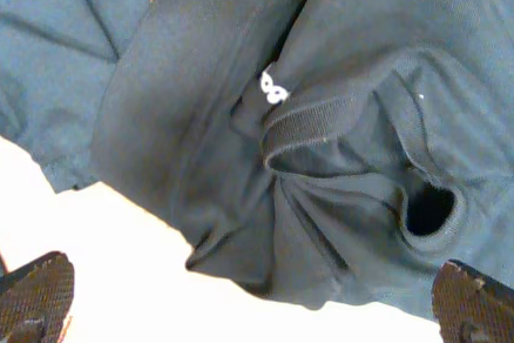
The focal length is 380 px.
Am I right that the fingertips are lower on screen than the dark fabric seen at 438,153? Yep.
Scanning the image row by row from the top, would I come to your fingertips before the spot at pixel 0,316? Yep.
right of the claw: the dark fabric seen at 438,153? Yep.
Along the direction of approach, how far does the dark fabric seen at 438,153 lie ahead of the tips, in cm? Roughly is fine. 11 cm.
